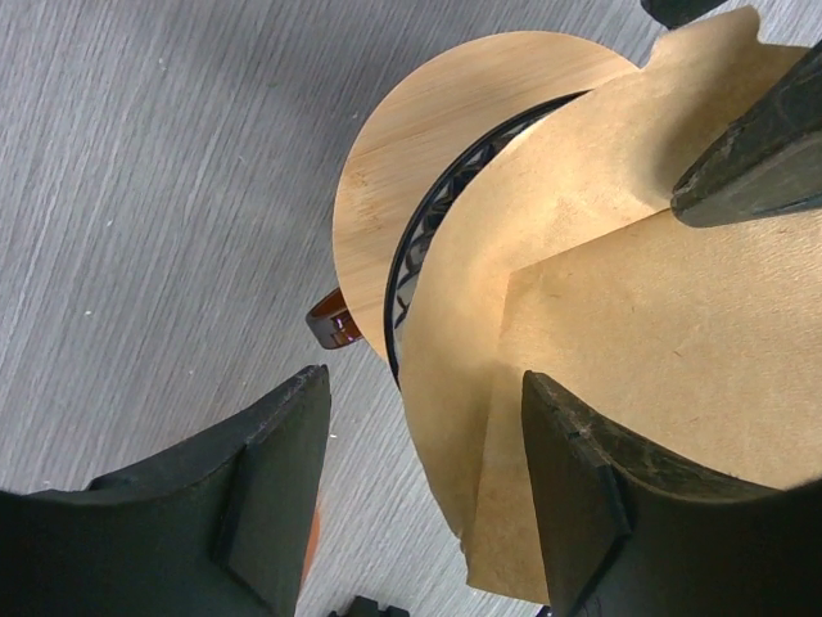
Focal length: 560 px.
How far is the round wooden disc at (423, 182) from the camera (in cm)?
16.3
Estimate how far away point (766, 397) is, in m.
0.13
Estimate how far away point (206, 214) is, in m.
0.25
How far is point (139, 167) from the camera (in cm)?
24.1
